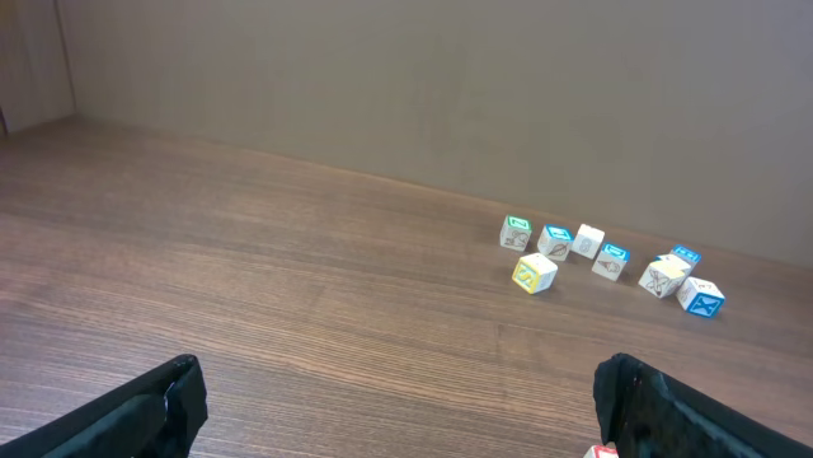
In this wrist-cam shot, is the baseball cube at (517, 229) right of the fingers?
Answer:
Yes
Which way to the white picture cube at (554, 243) from the tool tip, left or right?
Answer:
Right
Find: distance between gripper tips and the tree cube at (535, 272). Report lengths in mm.
Answer:
357mm
In gripper-forward terms, how far away is the baseball cube at (517, 229) from the tips in mm?
Answer:
377mm
How much approach distance remains between the fingertips and the white picture cube at (554, 243) in mm?
Answer:
368mm
